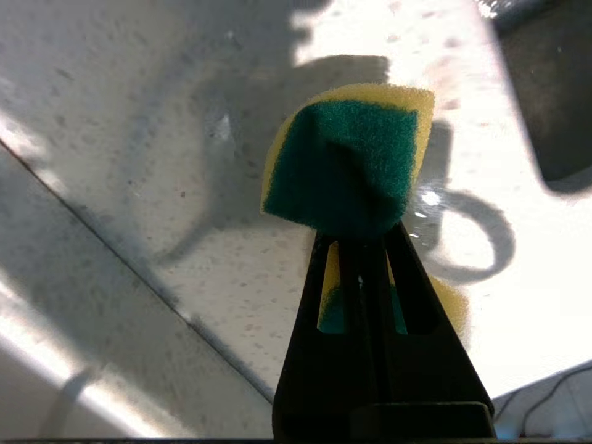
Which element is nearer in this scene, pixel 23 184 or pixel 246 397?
pixel 23 184

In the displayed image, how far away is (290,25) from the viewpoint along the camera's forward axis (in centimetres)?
11.9

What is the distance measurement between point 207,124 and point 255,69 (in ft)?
0.08

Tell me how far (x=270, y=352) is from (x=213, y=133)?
0.10 metres

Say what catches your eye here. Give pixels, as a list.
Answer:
- small green-and-yellow sponge (347,160)

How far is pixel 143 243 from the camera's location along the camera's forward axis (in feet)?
0.51

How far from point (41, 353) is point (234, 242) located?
2.70 inches

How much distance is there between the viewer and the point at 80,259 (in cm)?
14.4

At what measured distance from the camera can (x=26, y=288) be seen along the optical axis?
123 millimetres

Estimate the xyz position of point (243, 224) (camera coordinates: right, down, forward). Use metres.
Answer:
(-0.019, 0.001, 0.151)

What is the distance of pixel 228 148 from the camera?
0.14 meters

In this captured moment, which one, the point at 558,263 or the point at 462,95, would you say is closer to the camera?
the point at 462,95

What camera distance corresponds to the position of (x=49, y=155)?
13.7 centimetres

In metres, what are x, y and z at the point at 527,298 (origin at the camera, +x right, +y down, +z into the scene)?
(0.104, 0.034, 0.172)

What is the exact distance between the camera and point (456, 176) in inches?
5.61

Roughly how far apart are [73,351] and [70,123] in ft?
0.23

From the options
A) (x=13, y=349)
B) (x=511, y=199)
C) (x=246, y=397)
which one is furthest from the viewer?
(x=246, y=397)

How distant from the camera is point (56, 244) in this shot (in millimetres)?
138
